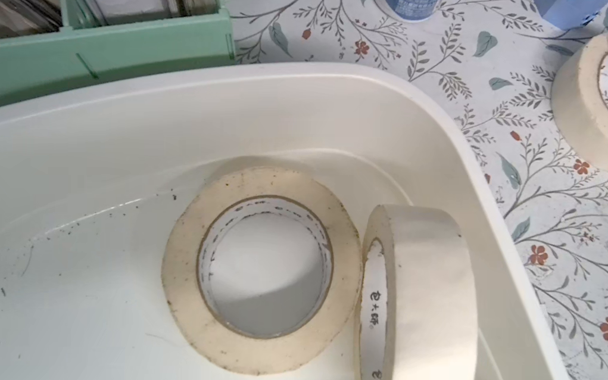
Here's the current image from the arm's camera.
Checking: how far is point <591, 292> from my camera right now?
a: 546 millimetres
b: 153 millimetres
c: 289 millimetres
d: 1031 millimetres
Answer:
c: 289 millimetres
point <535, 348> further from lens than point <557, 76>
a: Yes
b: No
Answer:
b: No
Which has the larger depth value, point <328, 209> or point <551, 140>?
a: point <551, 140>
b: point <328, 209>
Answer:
a: point <551, 140>
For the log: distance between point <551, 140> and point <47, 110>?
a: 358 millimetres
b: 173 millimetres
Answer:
a: 358 millimetres
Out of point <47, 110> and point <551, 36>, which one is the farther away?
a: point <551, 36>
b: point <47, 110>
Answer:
a: point <551, 36>
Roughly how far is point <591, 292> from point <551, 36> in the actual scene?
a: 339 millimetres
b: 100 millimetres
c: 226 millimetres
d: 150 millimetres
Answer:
c: 226 millimetres
